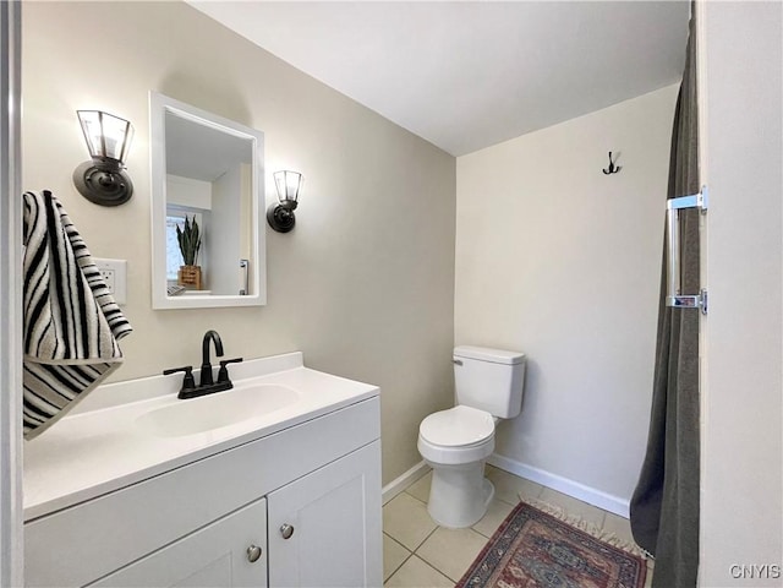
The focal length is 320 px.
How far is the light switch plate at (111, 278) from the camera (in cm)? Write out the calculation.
Opposite edges: (120, 259), (120, 305)
Actual span ~ 13.8 cm
Apparent span = 305 - 259 = 46 px
Distance = focal length * actual span / apparent span = 320 * 13.8 / 46 = 96.0 cm
